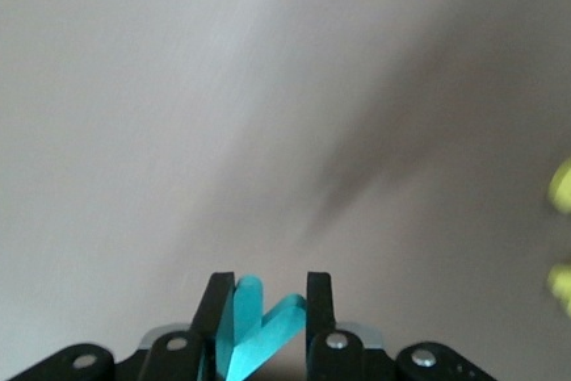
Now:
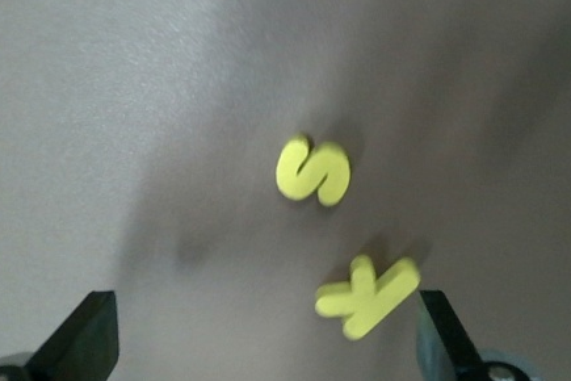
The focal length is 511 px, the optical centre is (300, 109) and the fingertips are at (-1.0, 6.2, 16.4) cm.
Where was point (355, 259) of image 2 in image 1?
out of view
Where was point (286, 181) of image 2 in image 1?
[563, 196]
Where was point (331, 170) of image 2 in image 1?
out of view
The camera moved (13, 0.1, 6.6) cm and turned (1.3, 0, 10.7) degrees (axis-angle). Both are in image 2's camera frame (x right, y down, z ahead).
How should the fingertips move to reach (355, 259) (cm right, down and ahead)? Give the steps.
Same point in image 1: out of view, so can't triangulate
Estimated depth ≈ 18.1 cm
Right of the camera = (x − centre x) × depth / focal length = (355 − 300) × 18.1 / 511 = 1.9 cm
Down from the camera = (y − centre y) × depth / focal length = (259 − 109) × 18.1 / 511 = 5.3 cm
From the fingertips = (right, down, depth) − fingertips = (1.9, 5.3, 18.1) − (-1.0, 6.2, 16.4) = (2.9, -0.9, 1.7) cm
Between the fingers? no
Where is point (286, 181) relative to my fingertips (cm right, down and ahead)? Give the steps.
Same point in image 1: (563, 196)
Lens distortion: small
With the camera's turn undone = (563, 196) rotated by (-1.3, 0, -10.7) degrees = (576, 157)
Disparity in x = 576 − 286 = 290 px
Pixels from centre = 576 − 300 = 276 px
Depth = (focal length × move right − pixels from centre × move ahead) / disparity = (511 × 13 − 276 × 6.6) / 290 = (6643 − 1821.6) / 290 = 4821.4 / 290 = 16.6 cm
Right of the camera = (x − centre x) × depth / focal length = (286 − 300) × 16.6 / 511 = -0.5 cm
Down from the camera = (y − centre y) × depth / focal length = (181 − 109) × 16.6 / 511 = 2.3 cm
From the fingertips = (right, down, depth) − fingertips = (-0.5, 2.3, 16.6) − (-1.0, 6.2, 16.4) = (0.5, -3.9, 0.2) cm
Between the fingers? no
